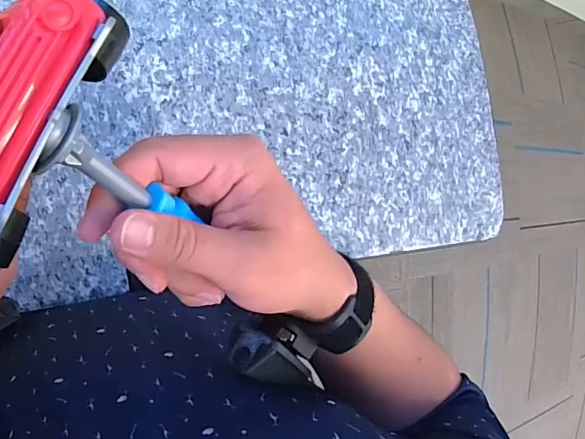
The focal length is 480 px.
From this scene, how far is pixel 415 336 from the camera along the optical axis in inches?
14.24

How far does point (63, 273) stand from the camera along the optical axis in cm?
38.3

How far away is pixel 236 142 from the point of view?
0.223 metres

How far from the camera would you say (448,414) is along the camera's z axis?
1.134 ft

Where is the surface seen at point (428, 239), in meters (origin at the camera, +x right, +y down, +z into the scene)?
(0.166, 0.018, 0.566)

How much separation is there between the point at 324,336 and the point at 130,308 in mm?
166

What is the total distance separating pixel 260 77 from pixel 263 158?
0.263 m

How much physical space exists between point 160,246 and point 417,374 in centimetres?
23.5

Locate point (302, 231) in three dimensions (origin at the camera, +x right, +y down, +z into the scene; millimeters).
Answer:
(5, 6, 237)

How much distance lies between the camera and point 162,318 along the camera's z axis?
35.0 centimetres

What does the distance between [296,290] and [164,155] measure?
0.303 feet

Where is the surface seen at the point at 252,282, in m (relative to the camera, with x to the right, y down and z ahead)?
(-0.019, 0.029, 0.223)

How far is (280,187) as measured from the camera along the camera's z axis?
0.753 ft

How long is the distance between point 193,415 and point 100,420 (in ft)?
0.177

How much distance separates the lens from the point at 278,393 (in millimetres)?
274

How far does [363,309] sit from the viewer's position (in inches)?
11.37

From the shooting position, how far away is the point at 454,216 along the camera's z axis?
584mm
